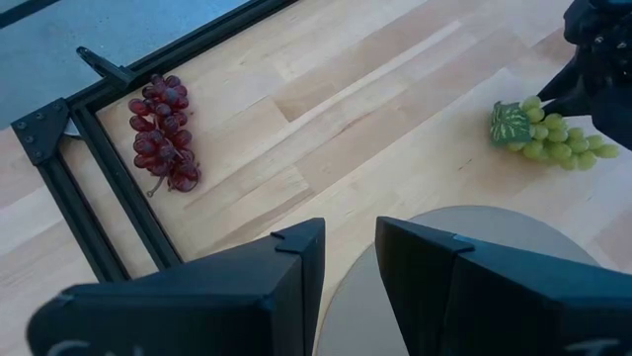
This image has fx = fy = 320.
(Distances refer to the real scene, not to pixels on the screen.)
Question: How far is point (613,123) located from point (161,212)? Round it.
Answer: 45 cm.

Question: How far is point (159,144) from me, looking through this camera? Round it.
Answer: 34 cm.

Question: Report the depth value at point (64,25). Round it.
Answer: 132 cm.

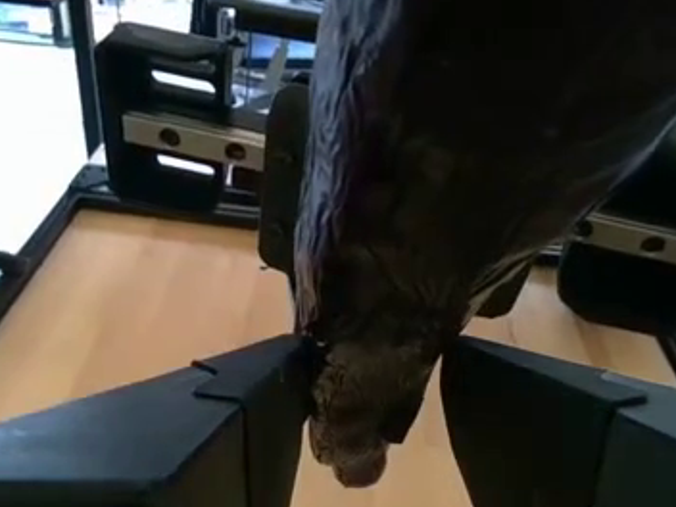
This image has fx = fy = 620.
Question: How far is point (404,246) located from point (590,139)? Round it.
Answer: 3 cm.

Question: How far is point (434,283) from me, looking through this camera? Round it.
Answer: 8 cm.

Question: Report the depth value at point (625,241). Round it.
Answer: 18 cm.

